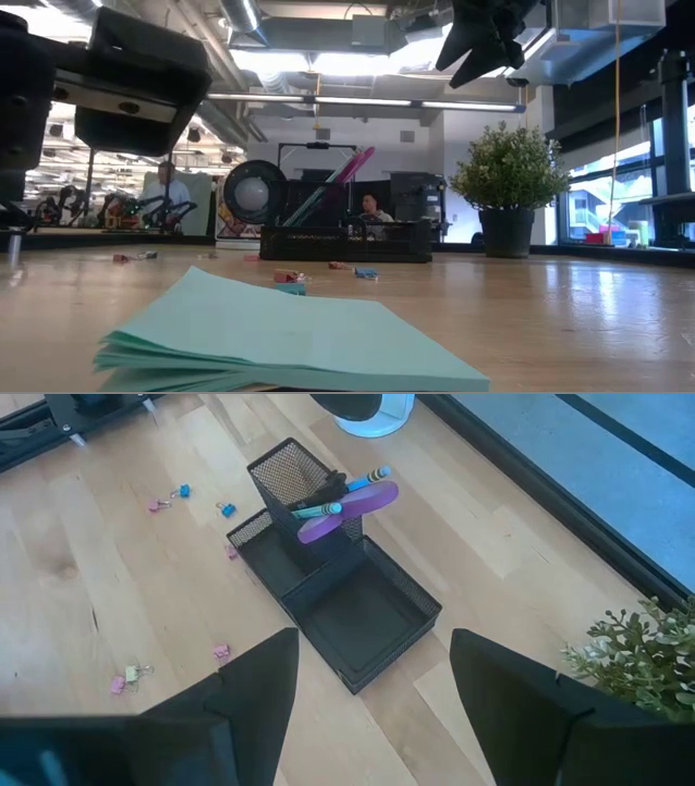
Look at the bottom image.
What direction, left or right, puts the gripper in line with the black organizer @ column 338, row 590? Use a full sentence.
To grasp the black organizer @ column 338, row 590, the jaws have to slide left.
Advance the TCP 100 millimetres along its approach direction: would it remain short of the black organizer @ column 338, row 590? (Y/N)
Y
